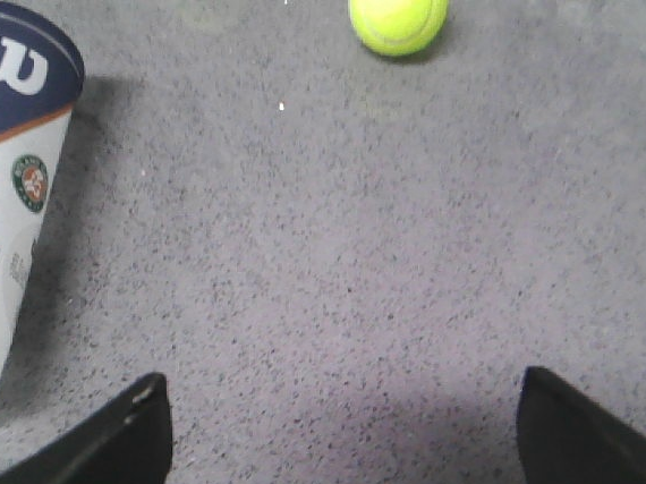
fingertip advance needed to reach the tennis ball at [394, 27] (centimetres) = 30.1
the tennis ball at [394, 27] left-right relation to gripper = right
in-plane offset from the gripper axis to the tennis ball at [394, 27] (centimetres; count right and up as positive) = (2.8, 8.4)
